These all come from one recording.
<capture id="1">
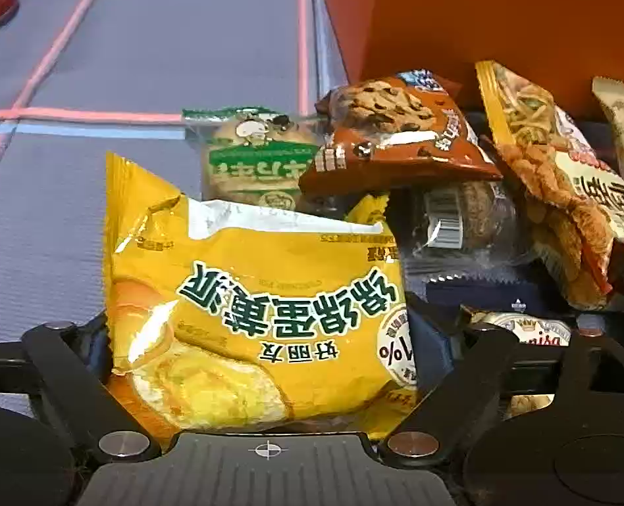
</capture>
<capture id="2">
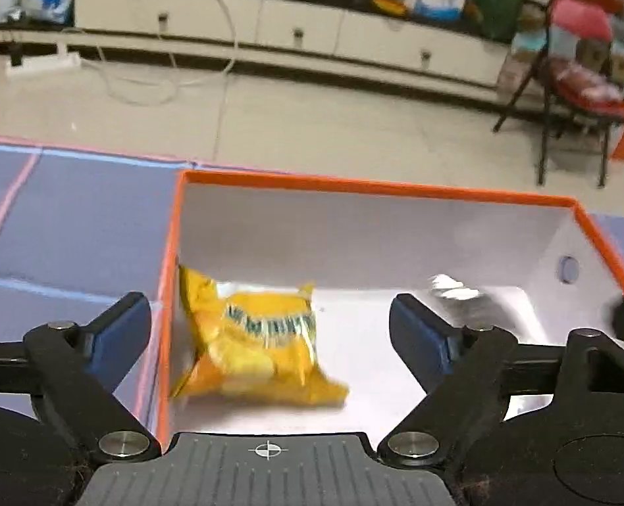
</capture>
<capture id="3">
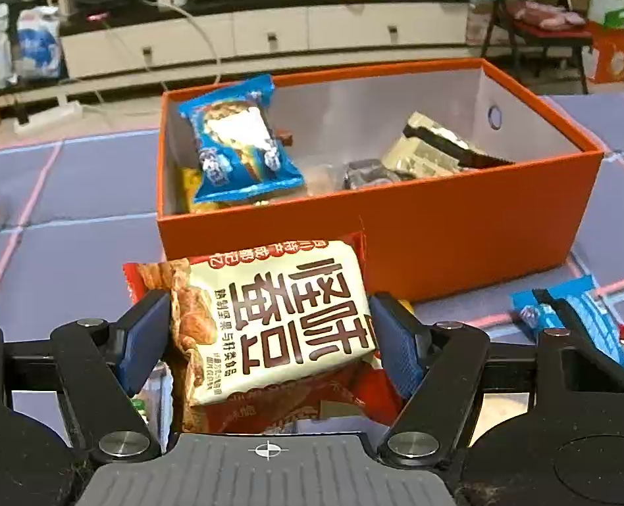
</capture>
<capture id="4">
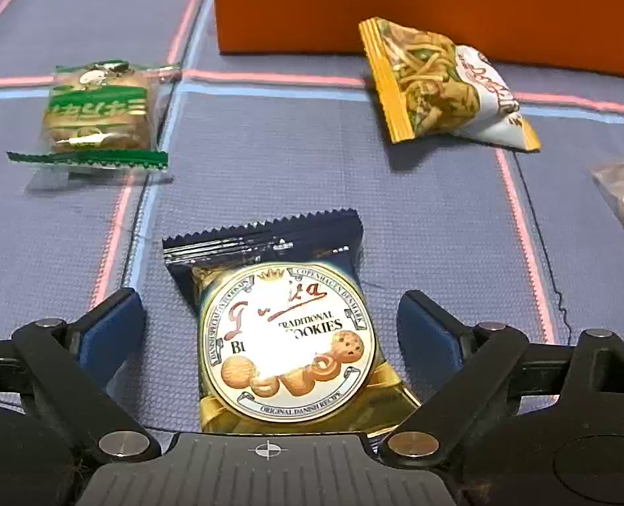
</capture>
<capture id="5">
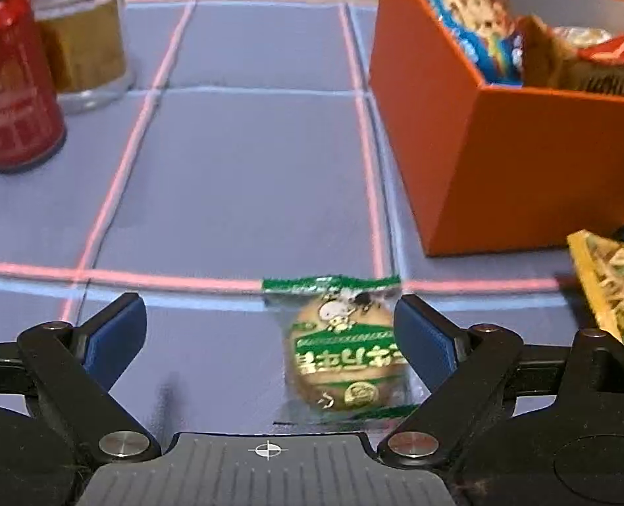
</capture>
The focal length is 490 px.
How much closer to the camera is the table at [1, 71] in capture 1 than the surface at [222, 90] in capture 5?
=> 10.7 centimeters
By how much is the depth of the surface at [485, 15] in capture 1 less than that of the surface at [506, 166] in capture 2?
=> 116.0 centimeters
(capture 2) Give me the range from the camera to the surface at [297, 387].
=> 26.5 centimeters
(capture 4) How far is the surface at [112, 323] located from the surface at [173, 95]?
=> 13.4 centimeters
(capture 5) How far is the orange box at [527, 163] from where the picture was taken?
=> 19.9 centimeters
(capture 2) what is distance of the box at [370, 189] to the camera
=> 29.4 centimeters
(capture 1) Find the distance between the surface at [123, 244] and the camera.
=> 11.8 centimeters
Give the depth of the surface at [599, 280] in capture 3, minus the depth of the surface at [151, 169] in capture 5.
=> 5.9 centimeters
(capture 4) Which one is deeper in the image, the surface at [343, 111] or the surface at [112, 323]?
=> the surface at [343, 111]
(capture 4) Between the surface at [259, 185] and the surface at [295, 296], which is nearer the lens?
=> the surface at [295, 296]
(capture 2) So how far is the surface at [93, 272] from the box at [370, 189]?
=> 20.0 centimeters
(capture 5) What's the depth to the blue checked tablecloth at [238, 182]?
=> 27.3 centimeters
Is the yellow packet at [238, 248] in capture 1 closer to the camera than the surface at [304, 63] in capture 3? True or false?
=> true
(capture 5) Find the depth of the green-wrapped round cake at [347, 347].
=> 19.1 centimeters
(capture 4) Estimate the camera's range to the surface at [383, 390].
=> 13.2 centimeters
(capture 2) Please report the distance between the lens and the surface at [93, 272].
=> 32.4 centimeters
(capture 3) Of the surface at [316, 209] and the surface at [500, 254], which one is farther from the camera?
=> the surface at [500, 254]
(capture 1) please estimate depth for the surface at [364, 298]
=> 12.4 centimeters
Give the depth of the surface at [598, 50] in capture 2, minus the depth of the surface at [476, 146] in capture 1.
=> 117.4 centimeters
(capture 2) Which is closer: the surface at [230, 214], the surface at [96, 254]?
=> the surface at [230, 214]
